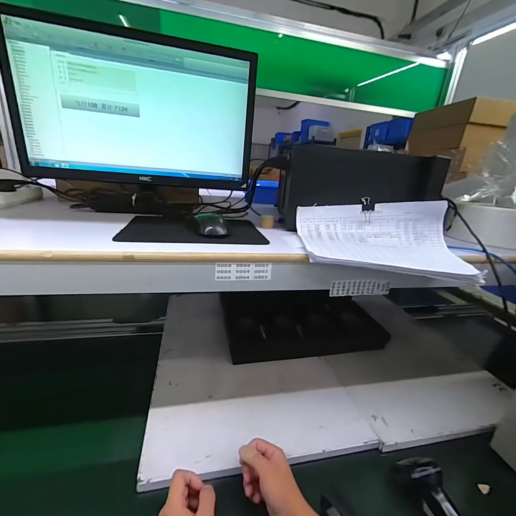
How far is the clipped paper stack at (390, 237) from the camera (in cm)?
48.7
